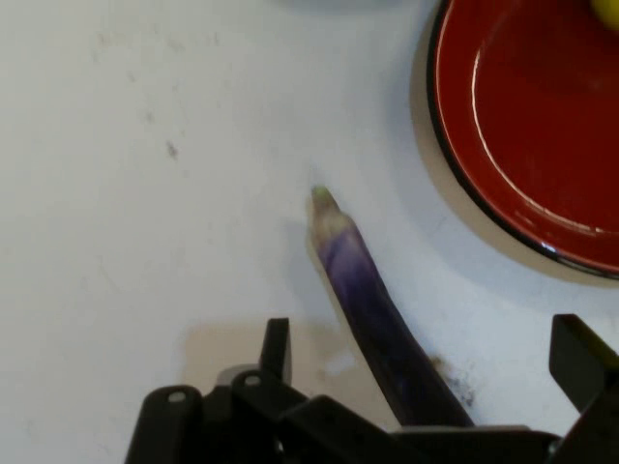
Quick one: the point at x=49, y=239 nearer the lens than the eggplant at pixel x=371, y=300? No.
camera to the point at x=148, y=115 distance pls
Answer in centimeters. 40.4 centimeters.
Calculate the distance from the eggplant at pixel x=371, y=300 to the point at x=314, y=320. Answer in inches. 2.0 inches.
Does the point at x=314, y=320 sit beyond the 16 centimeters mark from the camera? Yes.
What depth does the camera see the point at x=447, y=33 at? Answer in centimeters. 35.5 centimeters.
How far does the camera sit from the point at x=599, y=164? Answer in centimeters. 36.1 centimeters.
